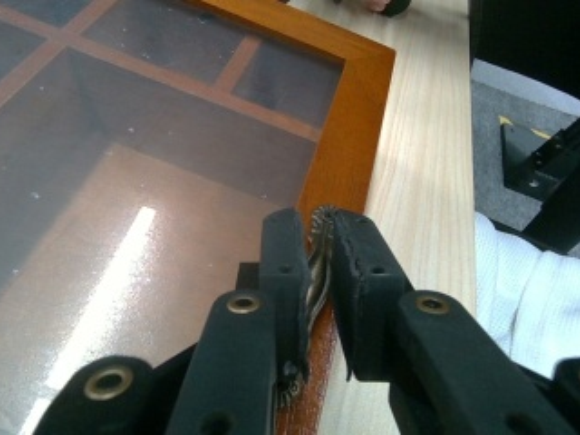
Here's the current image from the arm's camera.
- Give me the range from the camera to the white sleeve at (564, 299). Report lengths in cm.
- 29.5 cm
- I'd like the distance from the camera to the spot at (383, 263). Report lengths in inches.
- 3.2 in
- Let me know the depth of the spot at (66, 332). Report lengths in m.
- 0.135 m
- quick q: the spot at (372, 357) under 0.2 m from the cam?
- yes
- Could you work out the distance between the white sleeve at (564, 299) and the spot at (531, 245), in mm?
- 55 mm
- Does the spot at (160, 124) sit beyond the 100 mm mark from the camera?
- yes
